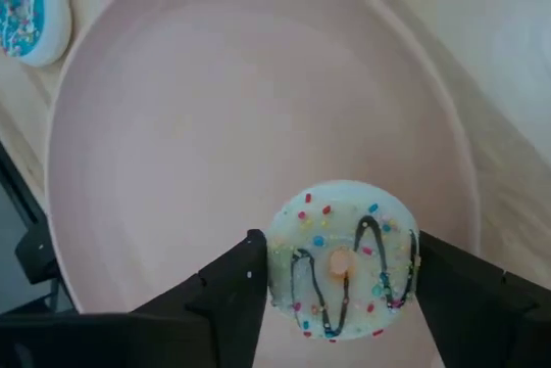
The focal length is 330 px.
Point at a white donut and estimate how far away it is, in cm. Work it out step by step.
Position in the image: (286, 276)
Endpoints: (339, 180), (348, 338)
Size in pixels = √((348 - 339)² + (338 - 180)²) = 158 px
Physical size ≈ 4.5 cm
Depth = focal length × physical size / size in pixels = 330 × 4.5 / 158 = 9.4 cm
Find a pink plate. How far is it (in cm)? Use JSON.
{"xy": [235, 122], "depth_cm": 13.2}
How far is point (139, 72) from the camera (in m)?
0.136
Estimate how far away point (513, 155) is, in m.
0.104
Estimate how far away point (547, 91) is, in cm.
9.8
